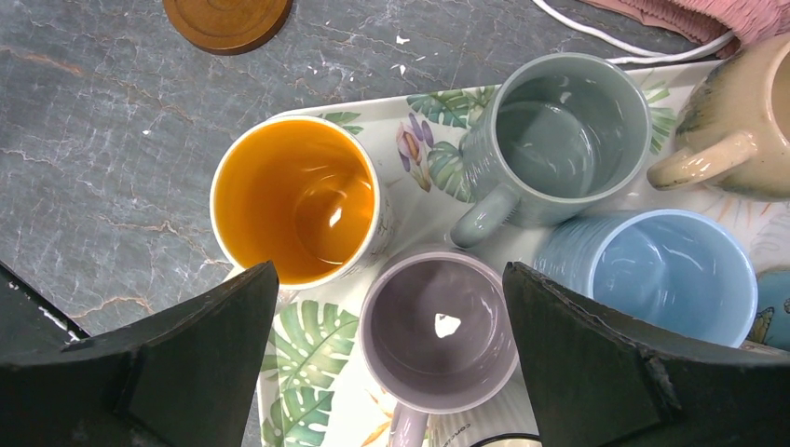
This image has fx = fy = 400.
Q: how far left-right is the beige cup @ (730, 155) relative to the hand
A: 19.6 cm right
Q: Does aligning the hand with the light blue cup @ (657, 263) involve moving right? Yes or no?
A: Yes
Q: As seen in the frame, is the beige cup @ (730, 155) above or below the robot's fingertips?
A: Above
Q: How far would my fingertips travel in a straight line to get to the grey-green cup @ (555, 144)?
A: 21.9 cm
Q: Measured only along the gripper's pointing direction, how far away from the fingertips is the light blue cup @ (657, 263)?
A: 8.0 cm
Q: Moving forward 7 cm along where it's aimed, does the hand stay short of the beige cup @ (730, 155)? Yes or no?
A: Yes
